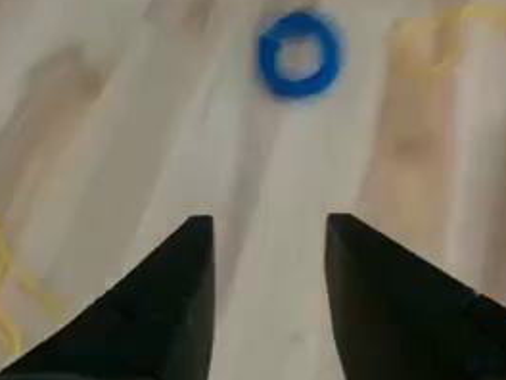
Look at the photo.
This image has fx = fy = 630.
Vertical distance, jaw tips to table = 6.1 inches
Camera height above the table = 10.1 inches
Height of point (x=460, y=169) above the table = 0.0 inches
